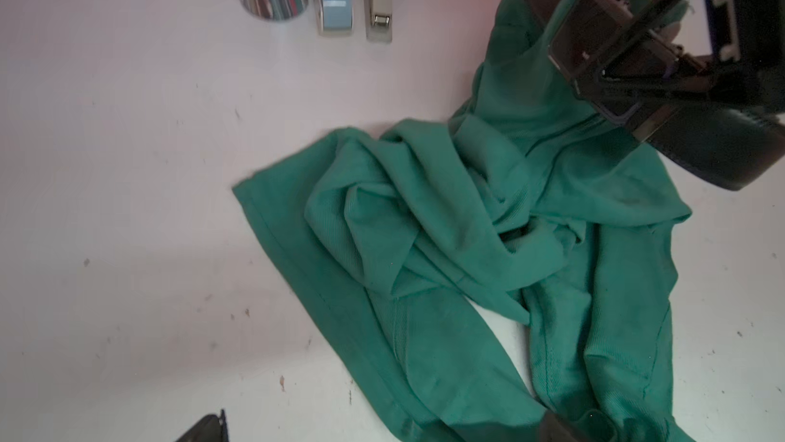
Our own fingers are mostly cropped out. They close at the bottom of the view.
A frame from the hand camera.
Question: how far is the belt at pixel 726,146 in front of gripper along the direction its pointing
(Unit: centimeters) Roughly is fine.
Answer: It's 11 cm.

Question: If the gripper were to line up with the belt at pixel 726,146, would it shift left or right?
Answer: From what I can see, right.

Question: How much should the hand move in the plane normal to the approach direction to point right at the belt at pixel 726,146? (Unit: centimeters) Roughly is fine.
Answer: You'd move 18 cm to the right and 6 cm up.

